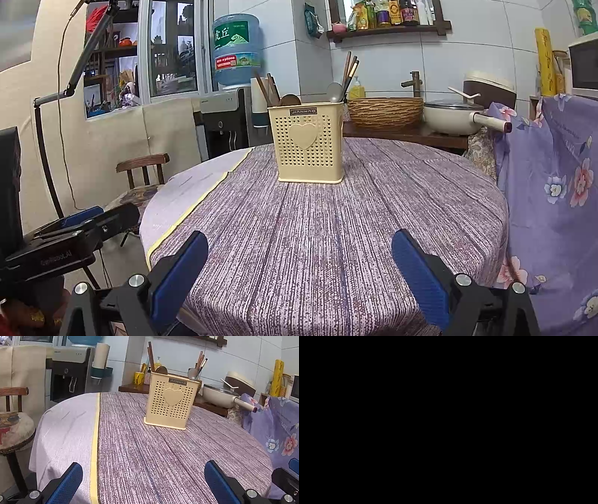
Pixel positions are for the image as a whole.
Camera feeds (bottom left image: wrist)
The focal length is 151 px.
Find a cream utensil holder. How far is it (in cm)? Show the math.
Pixel: (171, 400)
Endpoints: (148, 397), (192, 405)
Size in pixels = sqrt((192 - 148)^2 + (405 - 397)^2) = 45 px
True size: about 13.1 cm
Distance = focal length * true size / size in pixels = 151 * 13.1 / 45 = 44.0 cm
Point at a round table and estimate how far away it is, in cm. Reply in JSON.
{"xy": [167, 463], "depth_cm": 27.8}
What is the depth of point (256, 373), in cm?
113.9
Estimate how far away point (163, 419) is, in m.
0.447
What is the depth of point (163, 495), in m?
0.199
